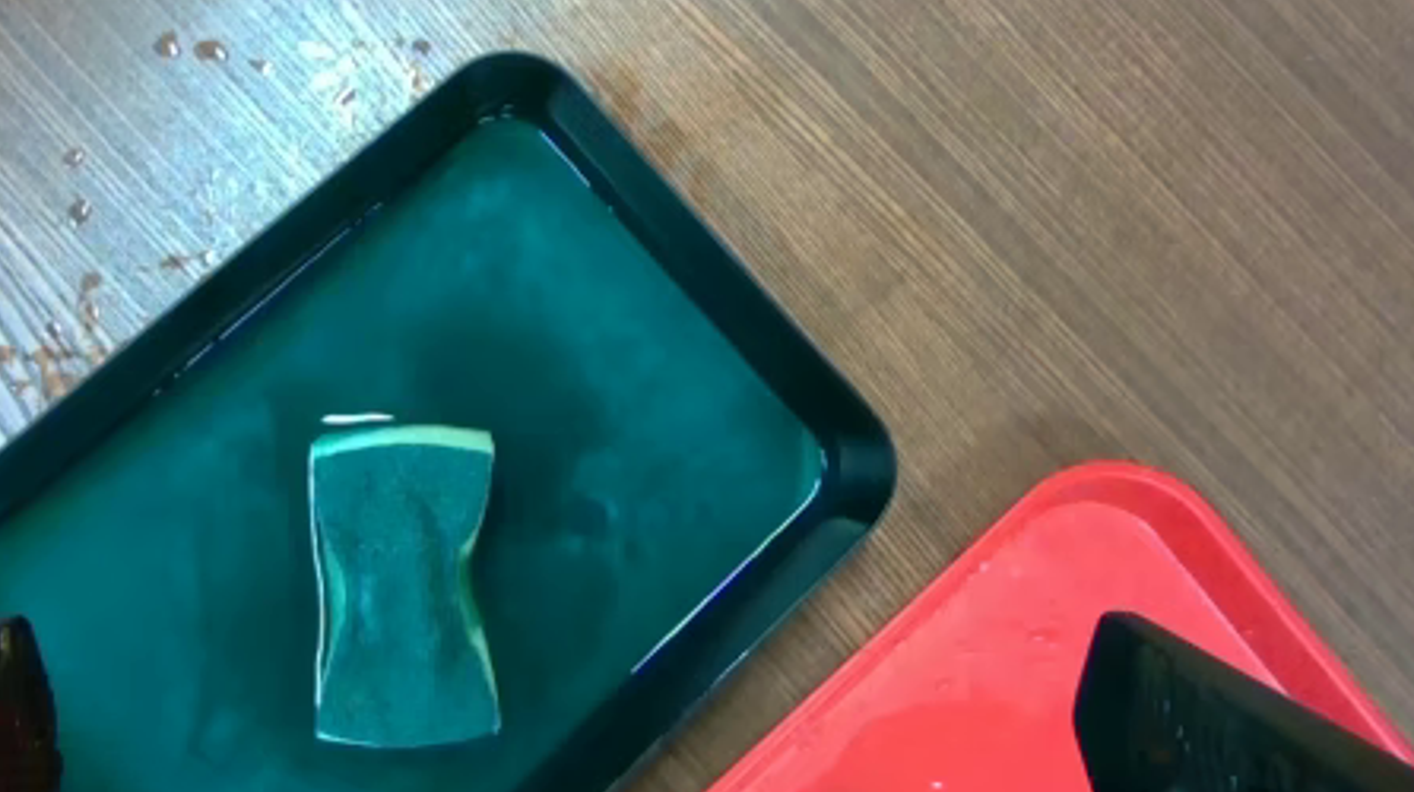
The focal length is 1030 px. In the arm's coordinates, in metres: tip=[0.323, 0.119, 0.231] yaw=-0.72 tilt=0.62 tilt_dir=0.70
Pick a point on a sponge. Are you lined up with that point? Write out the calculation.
Sponge: at (394, 476)
Spot straight below the gripper: (484, 526)
Offset right in the picture: about -0.027 m
Offset up in the picture: about 0.016 m
Picture right, in the arm's axes = (cos(yaw), sin(yaw)) = (cos(-0.72), sin(-0.72)) = (0.752, -0.659)
Picture up, in the arm's axes = (-sin(yaw), cos(yaw)) = (0.659, 0.752)
Move = offset right * picture right + offset up * picture up = -0.027 * (0.752, -0.659) + 0.016 * (0.659, 0.752) = (-0.010, 0.030) m
Target = tip + move = (0.323, 0.119) + (-0.010, 0.030) = (0.313, 0.149) m
Distance to move = sqrt((-0.010)^2 + 0.030^2) = 0.032 m
Lined up (within 0.02 m)? 0.032 >= 0.02, so no
